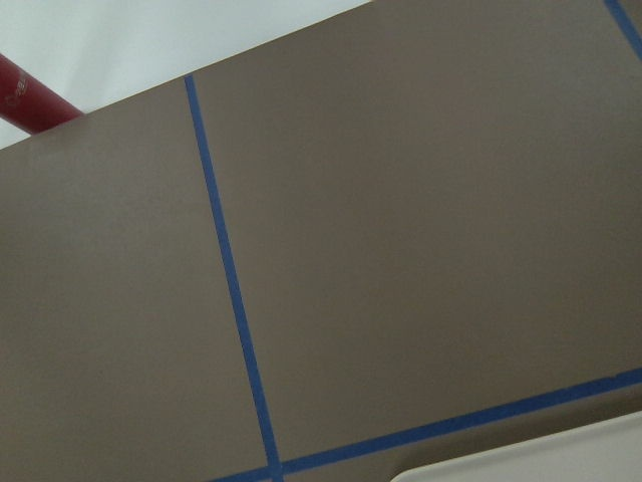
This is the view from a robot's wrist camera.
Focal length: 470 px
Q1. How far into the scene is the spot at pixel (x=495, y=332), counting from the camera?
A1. about 0.367 m

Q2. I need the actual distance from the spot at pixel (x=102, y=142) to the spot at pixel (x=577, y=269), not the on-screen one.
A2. about 0.473 m

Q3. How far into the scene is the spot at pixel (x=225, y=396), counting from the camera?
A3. about 0.402 m

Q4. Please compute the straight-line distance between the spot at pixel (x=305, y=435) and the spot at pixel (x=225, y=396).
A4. about 0.077 m

